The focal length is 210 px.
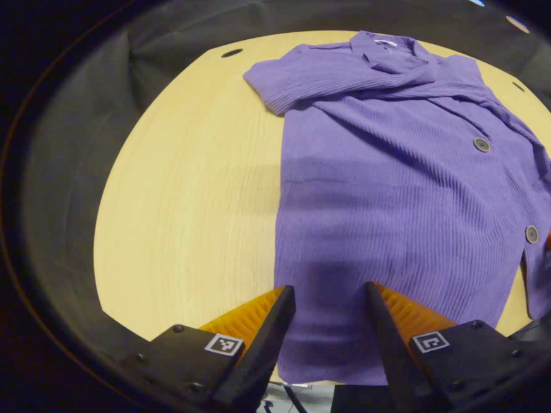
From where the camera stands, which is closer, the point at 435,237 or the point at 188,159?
the point at 435,237

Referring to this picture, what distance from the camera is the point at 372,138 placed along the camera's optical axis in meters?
0.162

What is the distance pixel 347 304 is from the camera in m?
0.129

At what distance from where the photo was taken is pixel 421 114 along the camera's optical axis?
0.524 feet

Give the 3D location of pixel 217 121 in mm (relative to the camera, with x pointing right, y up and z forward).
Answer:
(-83, 124, 238)

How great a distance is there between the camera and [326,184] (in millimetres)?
162

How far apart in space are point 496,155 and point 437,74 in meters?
0.173

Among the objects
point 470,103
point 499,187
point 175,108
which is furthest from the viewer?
point 175,108

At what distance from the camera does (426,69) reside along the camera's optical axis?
16.0cm

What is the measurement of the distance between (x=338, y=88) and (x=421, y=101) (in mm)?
108

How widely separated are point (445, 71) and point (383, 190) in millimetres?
296

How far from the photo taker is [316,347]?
0.121 meters

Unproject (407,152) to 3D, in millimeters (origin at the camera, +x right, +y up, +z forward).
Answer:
(112, 55, 142)

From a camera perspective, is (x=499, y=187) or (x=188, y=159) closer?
(x=499, y=187)

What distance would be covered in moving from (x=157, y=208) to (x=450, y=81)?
1.448 feet

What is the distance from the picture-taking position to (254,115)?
223mm

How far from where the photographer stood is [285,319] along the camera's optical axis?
11.7 centimetres

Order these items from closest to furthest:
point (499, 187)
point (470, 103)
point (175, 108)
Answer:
point (499, 187), point (470, 103), point (175, 108)

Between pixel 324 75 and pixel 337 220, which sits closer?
pixel 337 220

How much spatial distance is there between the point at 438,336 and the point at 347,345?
89 mm

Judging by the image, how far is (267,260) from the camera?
0.154 metres

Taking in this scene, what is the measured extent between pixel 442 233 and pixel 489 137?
0.173m

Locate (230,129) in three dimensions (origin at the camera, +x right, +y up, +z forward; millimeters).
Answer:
(-58, 102, 223)
